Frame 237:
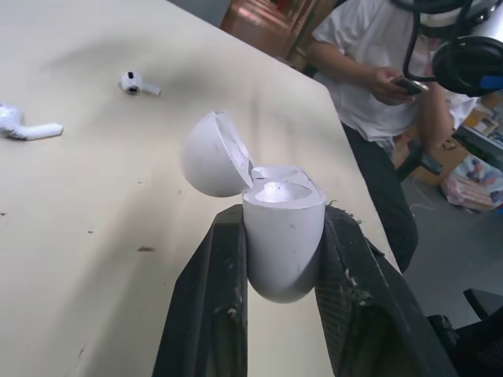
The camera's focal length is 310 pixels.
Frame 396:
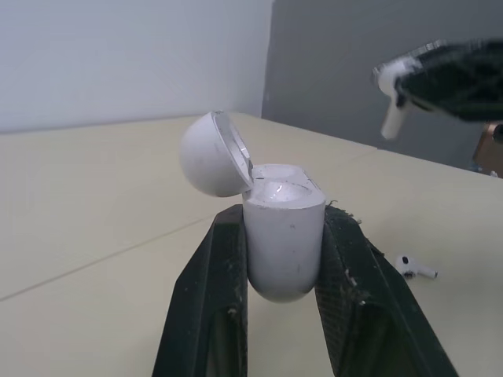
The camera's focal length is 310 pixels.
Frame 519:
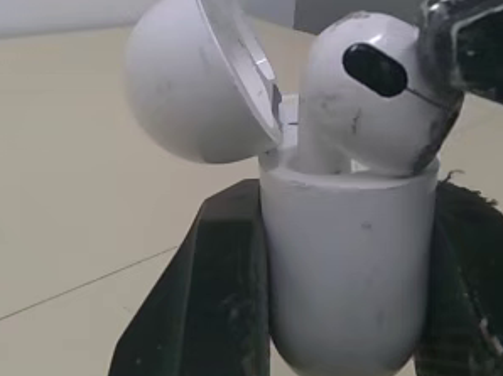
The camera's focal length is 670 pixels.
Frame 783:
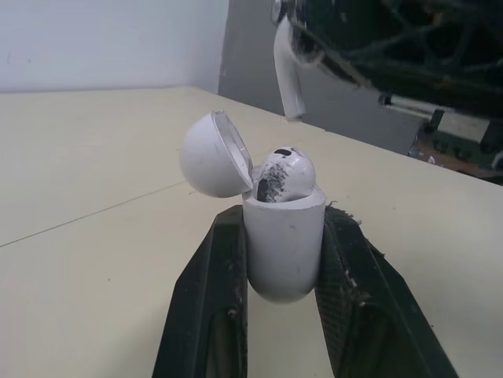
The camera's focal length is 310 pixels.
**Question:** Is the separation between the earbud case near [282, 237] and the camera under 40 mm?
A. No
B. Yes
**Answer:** A

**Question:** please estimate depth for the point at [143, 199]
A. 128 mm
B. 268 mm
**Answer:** B

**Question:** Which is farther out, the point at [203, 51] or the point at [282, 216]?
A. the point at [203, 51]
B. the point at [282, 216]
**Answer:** A

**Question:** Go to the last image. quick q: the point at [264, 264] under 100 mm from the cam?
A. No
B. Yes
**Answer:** B

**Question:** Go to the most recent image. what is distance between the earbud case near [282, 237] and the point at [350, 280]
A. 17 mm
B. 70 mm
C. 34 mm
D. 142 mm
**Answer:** A

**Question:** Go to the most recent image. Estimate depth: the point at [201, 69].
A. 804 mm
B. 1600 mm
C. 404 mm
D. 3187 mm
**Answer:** A

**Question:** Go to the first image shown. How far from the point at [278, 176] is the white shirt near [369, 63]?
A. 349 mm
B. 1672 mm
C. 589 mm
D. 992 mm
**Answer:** D

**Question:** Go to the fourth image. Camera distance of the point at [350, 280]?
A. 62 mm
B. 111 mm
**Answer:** A

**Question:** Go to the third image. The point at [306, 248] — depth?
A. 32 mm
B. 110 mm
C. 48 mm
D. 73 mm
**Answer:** D

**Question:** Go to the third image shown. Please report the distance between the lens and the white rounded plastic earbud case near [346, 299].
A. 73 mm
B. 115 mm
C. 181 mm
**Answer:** A

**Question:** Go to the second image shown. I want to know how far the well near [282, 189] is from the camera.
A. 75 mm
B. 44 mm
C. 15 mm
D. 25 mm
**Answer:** A

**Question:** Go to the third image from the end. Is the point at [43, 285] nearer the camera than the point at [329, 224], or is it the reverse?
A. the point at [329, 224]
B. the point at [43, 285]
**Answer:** A

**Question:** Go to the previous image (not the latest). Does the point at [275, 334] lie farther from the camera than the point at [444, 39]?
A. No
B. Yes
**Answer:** B

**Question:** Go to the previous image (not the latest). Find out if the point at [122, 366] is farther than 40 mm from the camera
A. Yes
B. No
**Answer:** A

